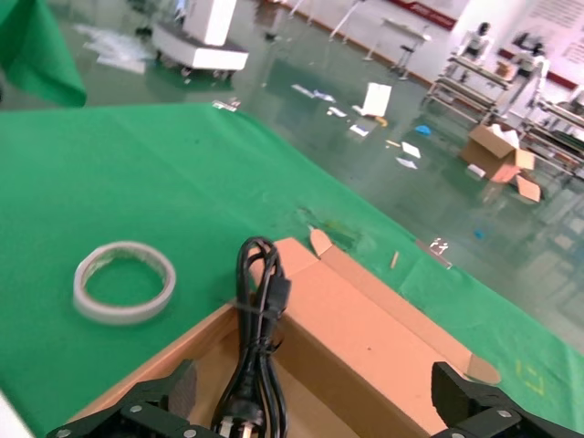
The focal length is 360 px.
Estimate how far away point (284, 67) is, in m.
4.246
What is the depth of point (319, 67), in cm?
486.7
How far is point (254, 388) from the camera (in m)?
0.265
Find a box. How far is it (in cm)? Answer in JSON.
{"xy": [487, 151], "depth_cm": 371.6}
